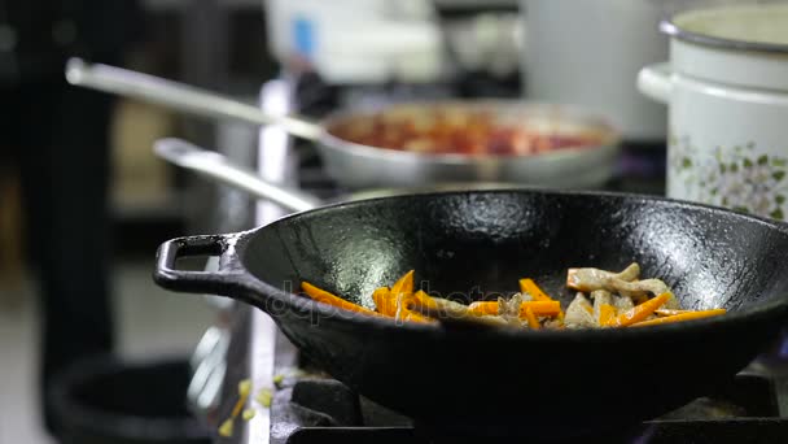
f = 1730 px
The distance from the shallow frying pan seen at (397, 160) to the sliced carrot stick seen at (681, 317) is 0.47 m.
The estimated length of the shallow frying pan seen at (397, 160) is 0.49 m.
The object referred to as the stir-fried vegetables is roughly 0.27 m long.
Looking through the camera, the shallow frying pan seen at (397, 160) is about 1.50 m away.
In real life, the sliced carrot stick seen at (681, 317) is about 0.06 m long.
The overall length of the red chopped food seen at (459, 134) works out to 0.27 m.
